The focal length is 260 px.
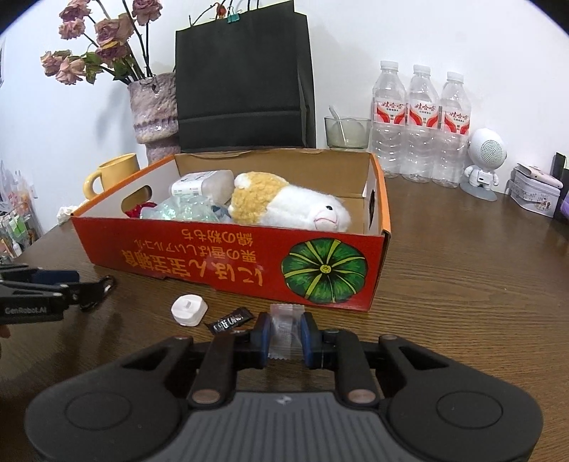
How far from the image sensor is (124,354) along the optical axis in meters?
0.17

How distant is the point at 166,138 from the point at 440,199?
549 millimetres

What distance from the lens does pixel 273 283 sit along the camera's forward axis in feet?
0.65

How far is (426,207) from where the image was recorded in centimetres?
35.3

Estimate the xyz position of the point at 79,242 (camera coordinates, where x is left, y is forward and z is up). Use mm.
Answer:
(330, 331, 23)

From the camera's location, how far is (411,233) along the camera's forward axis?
0.962 ft

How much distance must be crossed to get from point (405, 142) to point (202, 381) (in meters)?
0.49

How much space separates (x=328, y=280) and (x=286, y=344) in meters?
0.07

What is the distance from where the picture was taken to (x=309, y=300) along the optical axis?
0.20 meters

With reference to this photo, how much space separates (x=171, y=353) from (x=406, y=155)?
0.49m

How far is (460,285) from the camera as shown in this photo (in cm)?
21.3

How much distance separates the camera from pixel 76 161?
0.74 m

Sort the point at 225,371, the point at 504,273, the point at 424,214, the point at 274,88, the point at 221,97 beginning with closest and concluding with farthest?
1. the point at 225,371
2. the point at 504,273
3. the point at 424,214
4. the point at 274,88
5. the point at 221,97

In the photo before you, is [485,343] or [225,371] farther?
[485,343]

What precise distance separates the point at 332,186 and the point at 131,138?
24.83 inches

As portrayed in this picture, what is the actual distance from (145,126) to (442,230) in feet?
1.88

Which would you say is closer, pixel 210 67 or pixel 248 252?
pixel 248 252

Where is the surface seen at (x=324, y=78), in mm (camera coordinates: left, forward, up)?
(-77, 428, 348)

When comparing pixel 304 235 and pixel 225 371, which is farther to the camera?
pixel 304 235

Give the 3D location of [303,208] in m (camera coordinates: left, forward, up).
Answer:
(-0.016, 0.237, 0.043)

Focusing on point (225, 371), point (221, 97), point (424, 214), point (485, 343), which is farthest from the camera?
point (221, 97)

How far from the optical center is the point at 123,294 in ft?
0.74

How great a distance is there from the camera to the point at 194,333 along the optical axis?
18.8 cm
